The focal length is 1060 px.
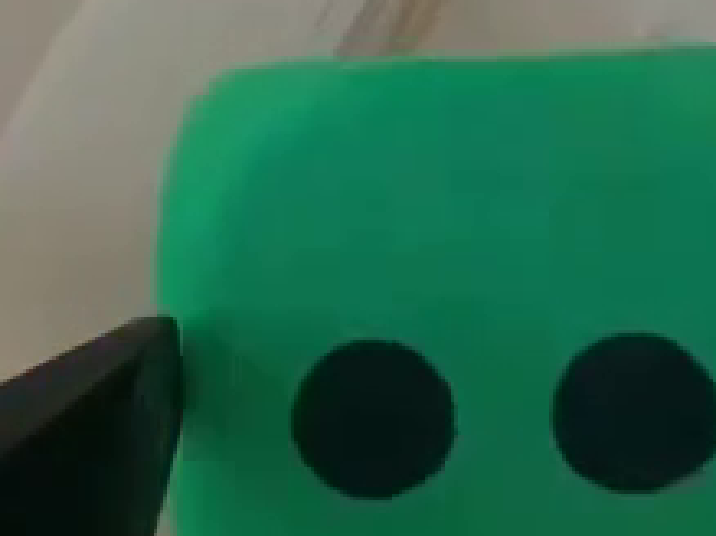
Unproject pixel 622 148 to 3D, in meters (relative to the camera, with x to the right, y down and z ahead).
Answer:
(0.027, -0.012, 0.107)

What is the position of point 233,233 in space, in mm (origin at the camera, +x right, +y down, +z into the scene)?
(-13, -4, 112)

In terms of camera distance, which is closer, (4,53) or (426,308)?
(426,308)

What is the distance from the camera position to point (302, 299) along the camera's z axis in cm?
11.1

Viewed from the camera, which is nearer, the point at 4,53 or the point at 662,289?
the point at 662,289

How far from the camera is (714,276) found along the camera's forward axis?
10.6cm

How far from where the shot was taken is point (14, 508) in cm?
7.9

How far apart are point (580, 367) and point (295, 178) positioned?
0.035m

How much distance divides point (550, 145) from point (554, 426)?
0.095ft

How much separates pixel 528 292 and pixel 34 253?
0.117 meters

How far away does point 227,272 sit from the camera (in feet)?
0.368

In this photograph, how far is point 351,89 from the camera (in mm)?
112

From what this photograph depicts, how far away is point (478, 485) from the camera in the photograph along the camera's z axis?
111 mm

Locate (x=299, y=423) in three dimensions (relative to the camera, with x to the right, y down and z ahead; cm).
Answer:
(-0.6, 1.6, 11.3)

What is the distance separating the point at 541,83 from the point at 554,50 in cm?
7.4

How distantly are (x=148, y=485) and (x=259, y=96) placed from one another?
0.042 metres

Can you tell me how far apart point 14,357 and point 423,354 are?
0.374ft

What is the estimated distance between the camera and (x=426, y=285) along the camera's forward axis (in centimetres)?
10.9

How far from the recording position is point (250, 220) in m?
0.112

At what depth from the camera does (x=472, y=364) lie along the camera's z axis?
109mm

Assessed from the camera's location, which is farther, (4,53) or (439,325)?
(4,53)
